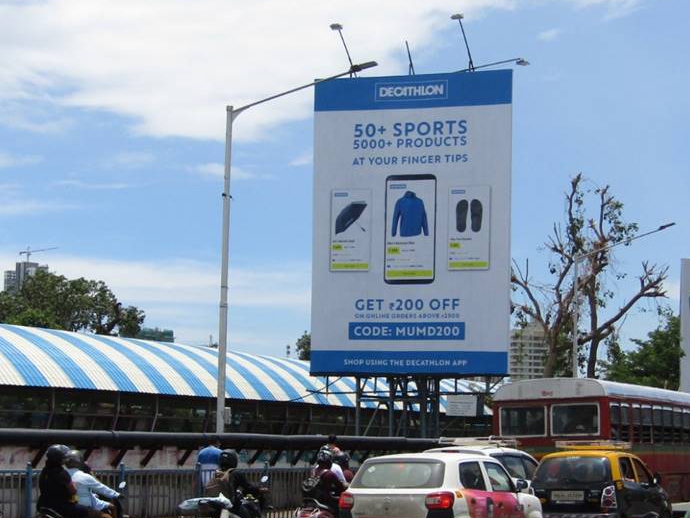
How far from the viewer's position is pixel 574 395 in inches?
1064

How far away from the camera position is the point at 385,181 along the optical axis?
3487cm

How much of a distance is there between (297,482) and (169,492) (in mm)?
4508

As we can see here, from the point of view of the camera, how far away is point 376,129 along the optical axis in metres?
35.1

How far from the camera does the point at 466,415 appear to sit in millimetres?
38422

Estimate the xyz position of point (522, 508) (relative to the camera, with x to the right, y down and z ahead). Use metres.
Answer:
(2.40, 3.37, 16.67)

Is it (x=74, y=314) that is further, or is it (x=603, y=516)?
(x=74, y=314)

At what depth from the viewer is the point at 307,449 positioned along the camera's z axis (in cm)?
2779

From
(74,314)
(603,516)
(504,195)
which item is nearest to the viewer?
(603,516)

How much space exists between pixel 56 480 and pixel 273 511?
8316 millimetres

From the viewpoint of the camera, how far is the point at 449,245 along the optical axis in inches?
1351

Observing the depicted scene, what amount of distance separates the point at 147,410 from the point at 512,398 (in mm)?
14831

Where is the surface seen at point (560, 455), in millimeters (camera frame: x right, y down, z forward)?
(3739, 3412, 21465)

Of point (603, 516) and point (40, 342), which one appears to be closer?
point (603, 516)

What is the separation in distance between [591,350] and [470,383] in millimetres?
5509

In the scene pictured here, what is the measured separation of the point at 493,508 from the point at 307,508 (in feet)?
15.5

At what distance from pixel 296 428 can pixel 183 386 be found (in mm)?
9167

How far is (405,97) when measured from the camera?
115ft

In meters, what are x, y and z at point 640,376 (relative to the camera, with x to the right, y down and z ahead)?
(18.60, 7.43, 78.43)

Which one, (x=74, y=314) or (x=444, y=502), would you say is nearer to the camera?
(x=444, y=502)

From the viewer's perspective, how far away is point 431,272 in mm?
34385

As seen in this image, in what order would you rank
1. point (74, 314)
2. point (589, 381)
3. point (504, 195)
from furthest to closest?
point (74, 314) > point (504, 195) > point (589, 381)

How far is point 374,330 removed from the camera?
1368 inches
